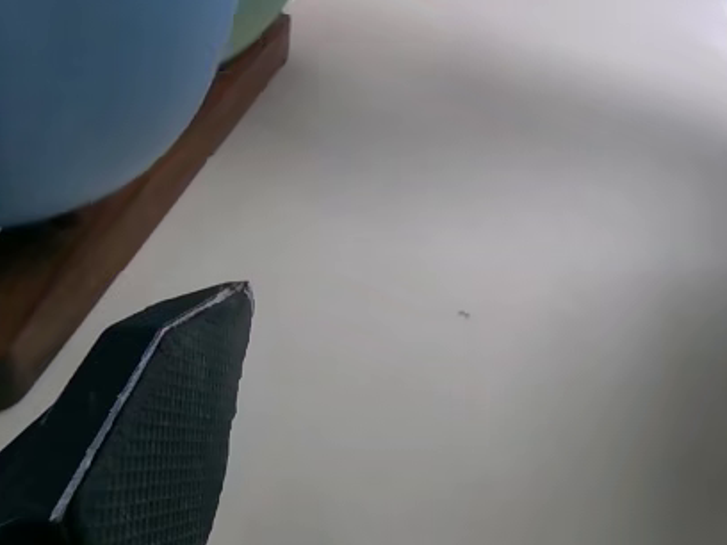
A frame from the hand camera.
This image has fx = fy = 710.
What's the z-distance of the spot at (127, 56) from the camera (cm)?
12.2
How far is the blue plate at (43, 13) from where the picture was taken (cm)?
11.3
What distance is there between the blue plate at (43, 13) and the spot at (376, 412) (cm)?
10.8
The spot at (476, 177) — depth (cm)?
25.2
